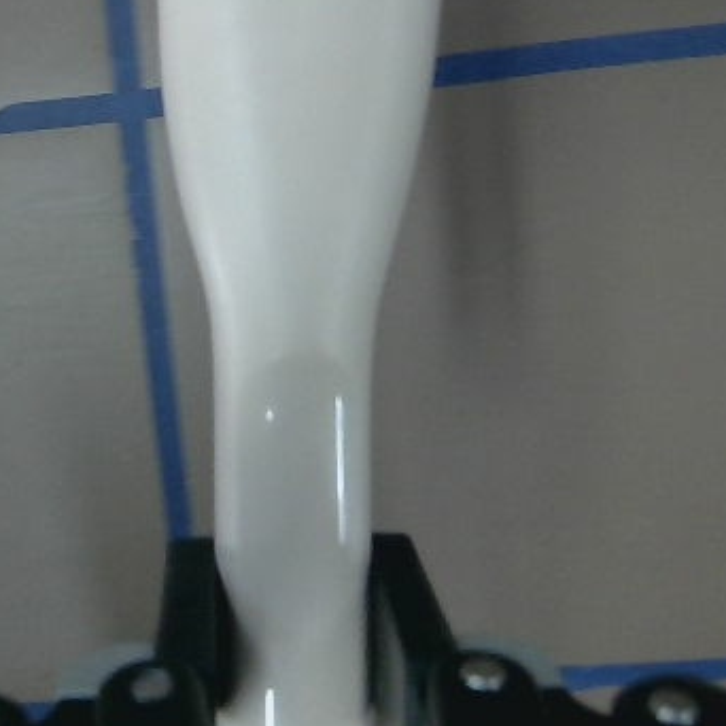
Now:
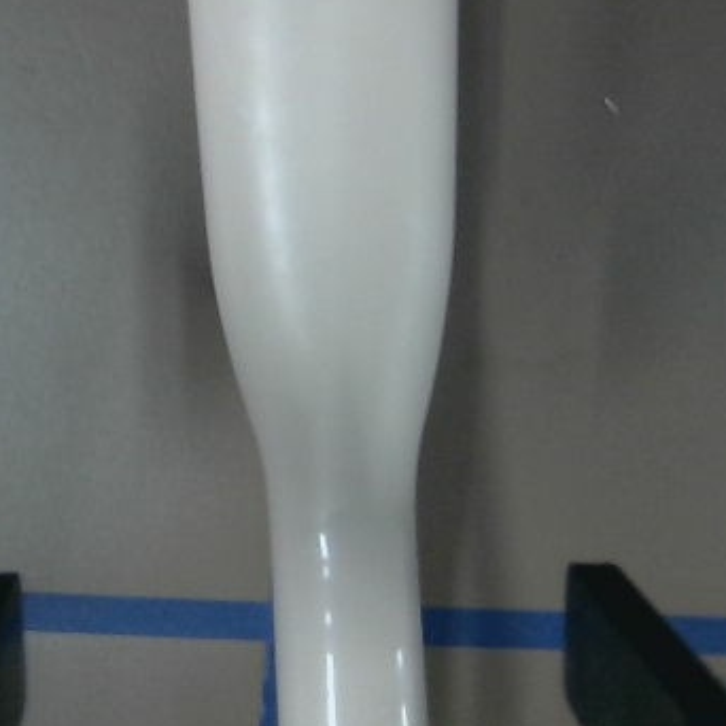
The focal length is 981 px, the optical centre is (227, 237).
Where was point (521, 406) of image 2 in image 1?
out of view
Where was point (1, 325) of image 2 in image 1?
[695, 517]
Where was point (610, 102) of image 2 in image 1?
out of view
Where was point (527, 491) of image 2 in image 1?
out of view
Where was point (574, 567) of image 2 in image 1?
on the gripper
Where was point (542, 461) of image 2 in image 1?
out of view
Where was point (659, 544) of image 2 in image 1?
out of view
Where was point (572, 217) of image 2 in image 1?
out of view
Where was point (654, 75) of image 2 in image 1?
out of view
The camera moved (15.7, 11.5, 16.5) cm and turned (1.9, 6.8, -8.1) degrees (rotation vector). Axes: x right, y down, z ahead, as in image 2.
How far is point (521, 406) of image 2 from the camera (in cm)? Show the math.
In image 1: out of view, so can't triangulate
Depth by eye ≈ 20.9 cm
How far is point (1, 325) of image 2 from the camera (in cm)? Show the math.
In image 1: (695, 517)
Lens distortion: small
With the camera's turn undone = (695, 517) rotated by (-1.9, -6.8, 8.1) degrees = (520, 592)
Shift in x = 520 − 1 = 519 px
Pixels from centre = 520 − 227 = 293 px
Depth = (focal length × move right − pixels from centre × move ahead) ÷ shift = (981 × 15.7 − 293 × 16.5) ÷ 519 = (15401.7 − 4834.5) ÷ 519 = 10567.2 ÷ 519 = 20.4 cm
